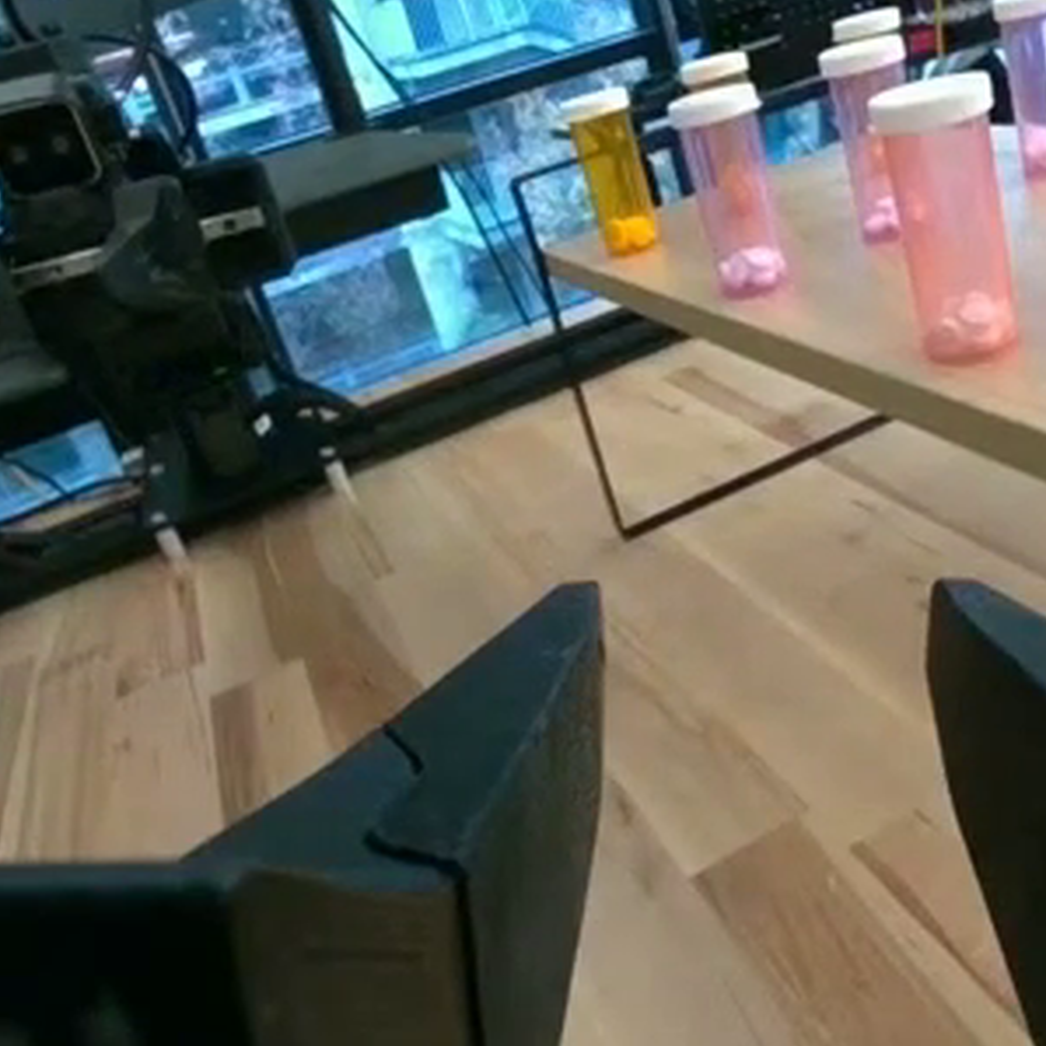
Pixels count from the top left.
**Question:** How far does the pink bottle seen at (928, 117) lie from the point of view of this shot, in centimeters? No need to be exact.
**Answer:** 24 cm.

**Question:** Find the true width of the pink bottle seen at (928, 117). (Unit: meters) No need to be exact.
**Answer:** 0.02 m.

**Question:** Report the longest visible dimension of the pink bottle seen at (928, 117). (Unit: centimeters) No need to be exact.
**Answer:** 6 cm.

